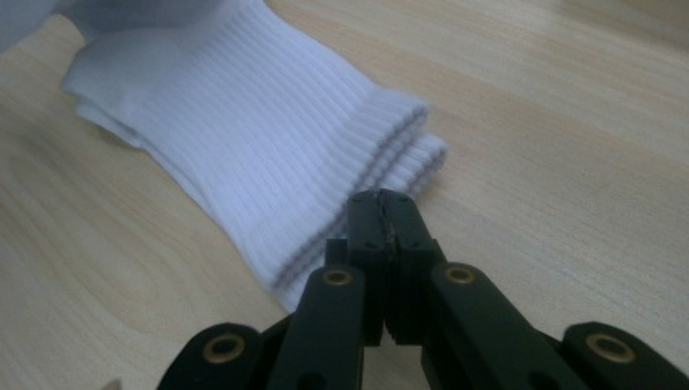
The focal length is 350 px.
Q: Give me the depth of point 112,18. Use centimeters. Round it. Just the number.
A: 15
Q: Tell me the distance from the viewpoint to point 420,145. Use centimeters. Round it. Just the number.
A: 9
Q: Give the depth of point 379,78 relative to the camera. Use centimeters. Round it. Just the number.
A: 14
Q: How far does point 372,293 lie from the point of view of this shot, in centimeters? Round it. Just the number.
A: 7
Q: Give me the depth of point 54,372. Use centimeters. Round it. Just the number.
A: 12
